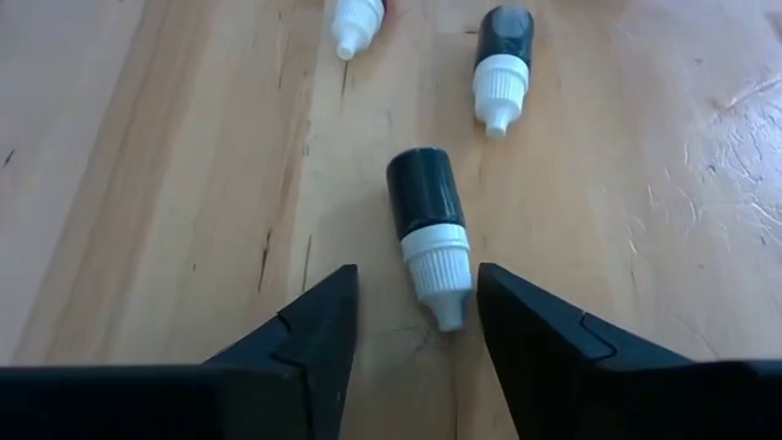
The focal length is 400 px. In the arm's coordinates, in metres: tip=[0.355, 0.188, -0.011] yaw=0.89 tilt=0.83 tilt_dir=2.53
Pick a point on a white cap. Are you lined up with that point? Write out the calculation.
White cap: pixel (438, 259)
Going straight down, the gripper lands at: (427, 285)
Gap right in the image ≈ 0.002 m
Gap up in the image ≈ 0.003 m
Image right, in the arm's axes = (cos(yaw), sin(yaw)) = (cos(0.89), sin(0.89)) = (0.629, 0.777)
Image up, in the arm's axes = (-sin(yaw), cos(yaw)) = (-0.777, 0.629)
Move = gap right · image right + gap up · image up = 0.002 · (0.629, 0.777) + 0.003 · (-0.777, 0.629) = (-0.001, 0.003) m
Target = tip + move = (0.355, 0.188) + (-0.001, 0.003) = (0.354, 0.191) m
Distance to move = √((-0.001)² + 0.003²) = 0.003 m
Lined up (within 0.02 m)? 0.003 < 0.02, so yes
